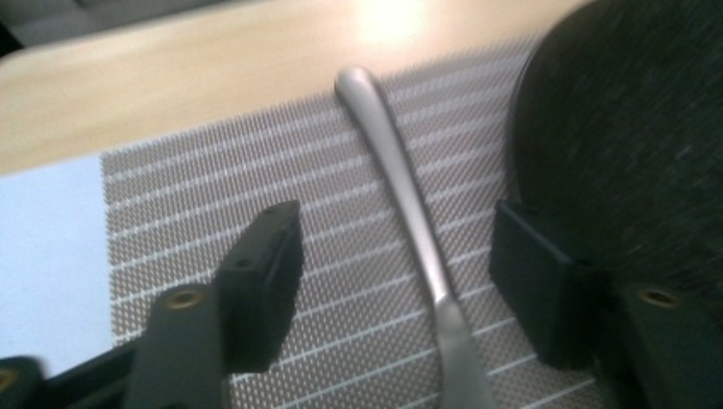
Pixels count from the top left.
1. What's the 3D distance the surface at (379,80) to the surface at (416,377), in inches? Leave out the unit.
5
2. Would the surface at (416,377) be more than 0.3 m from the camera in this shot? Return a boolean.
false
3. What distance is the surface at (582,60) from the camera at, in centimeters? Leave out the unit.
14
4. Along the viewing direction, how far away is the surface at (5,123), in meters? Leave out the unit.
0.19
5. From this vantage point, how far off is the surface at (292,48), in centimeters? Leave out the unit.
20
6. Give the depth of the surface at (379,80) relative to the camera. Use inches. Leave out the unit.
7
